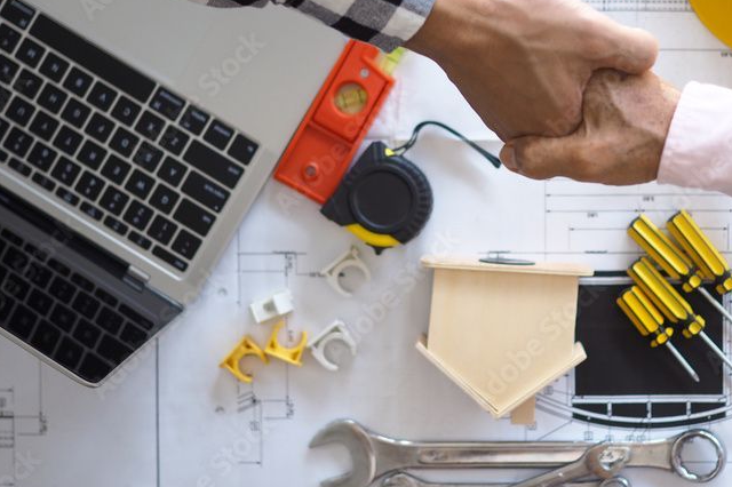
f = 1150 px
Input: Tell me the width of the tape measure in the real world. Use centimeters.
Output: 6.1
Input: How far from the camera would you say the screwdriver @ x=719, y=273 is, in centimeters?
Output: 73.5
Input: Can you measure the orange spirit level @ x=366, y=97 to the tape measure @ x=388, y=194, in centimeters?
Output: 6.3
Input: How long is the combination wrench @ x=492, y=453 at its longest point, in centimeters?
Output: 27.0
